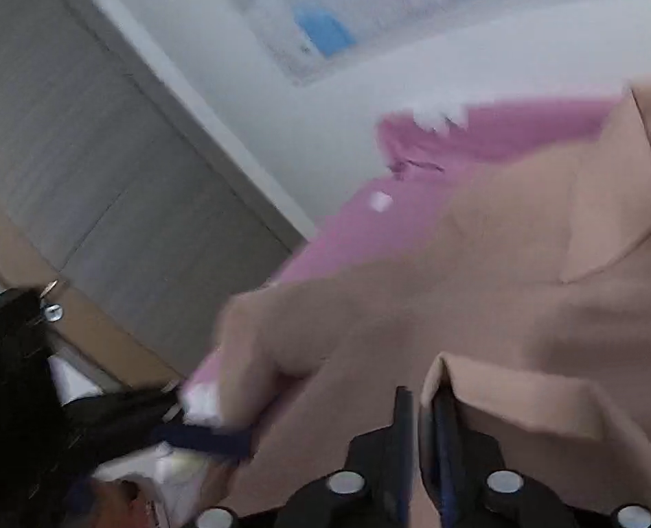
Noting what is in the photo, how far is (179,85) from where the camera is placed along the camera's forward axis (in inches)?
50.14

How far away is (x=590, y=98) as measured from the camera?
27.7 centimetres

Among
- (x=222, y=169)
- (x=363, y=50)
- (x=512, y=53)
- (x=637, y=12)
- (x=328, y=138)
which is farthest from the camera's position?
(x=222, y=169)

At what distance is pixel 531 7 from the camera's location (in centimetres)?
25.7

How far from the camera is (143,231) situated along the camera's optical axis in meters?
1.350

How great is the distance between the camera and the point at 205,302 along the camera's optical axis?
146.6 cm

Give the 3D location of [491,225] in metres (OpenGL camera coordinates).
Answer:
(0.117, 0.029, -0.285)

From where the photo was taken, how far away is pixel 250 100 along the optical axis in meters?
0.965

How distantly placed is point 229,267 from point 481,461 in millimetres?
1441

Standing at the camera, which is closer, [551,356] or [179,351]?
[551,356]

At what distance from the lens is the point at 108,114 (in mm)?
1232

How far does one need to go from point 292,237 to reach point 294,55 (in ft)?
3.093

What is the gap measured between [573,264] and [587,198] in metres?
0.045

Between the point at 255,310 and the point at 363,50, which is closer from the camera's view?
the point at 255,310

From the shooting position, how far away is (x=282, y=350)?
0.337 m

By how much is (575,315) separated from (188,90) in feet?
4.540

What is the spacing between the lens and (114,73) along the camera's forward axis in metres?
1.202

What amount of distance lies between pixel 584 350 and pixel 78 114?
152.3 centimetres

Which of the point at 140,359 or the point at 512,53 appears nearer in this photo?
the point at 512,53

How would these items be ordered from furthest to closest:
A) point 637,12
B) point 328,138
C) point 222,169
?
point 222,169, point 328,138, point 637,12

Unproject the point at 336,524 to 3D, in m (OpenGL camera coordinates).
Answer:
(0.000, -0.047, -0.066)

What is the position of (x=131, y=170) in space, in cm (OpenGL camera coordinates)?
(-66.3, 31.6, -129.6)

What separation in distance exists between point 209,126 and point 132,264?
0.527 meters
